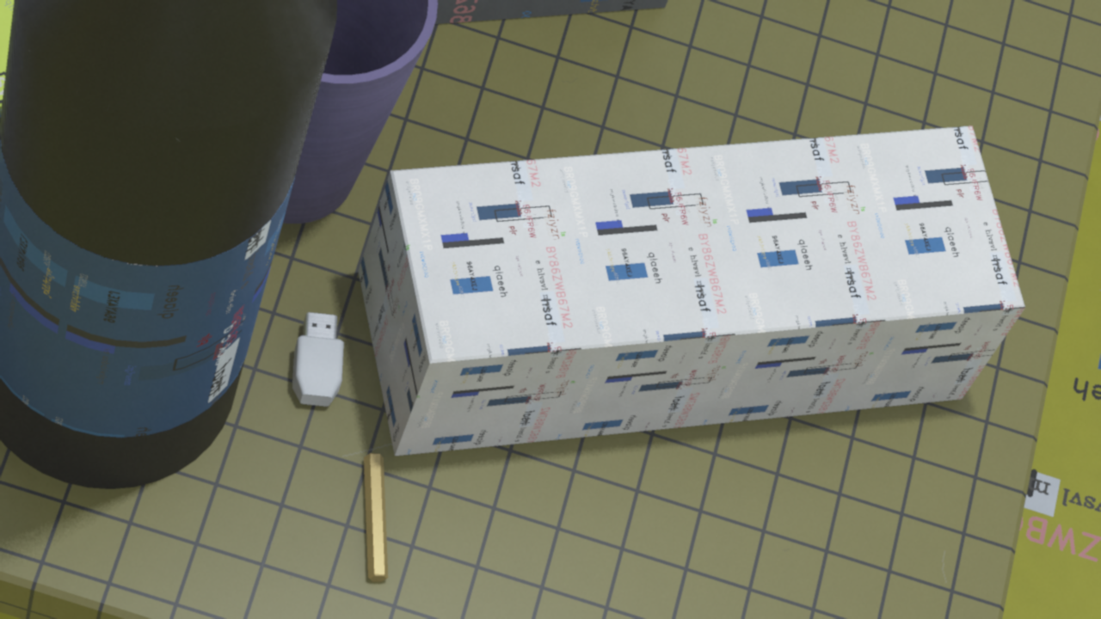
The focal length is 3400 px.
From the viewpoint of this photo, the box at x=684, y=287 is 111.0 centimetres away.
The plug at x=317, y=360 appears at a camera distance of 113.7 centimetres.
The depth at the spot at x=747, y=397 is 115.4 centimetres.
The range from the camera to the spot at x=346, y=87 is 107.7 centimetres.
The spot at x=692, y=211 has a depth from the camera of 112.4 centimetres.
When the spot at x=1098, y=64 and the spot at x=315, y=118 are compared by camera distance, the farther is the spot at x=1098, y=64.
The spot at x=552, y=7 has a depth from the camera of 122.9 centimetres.
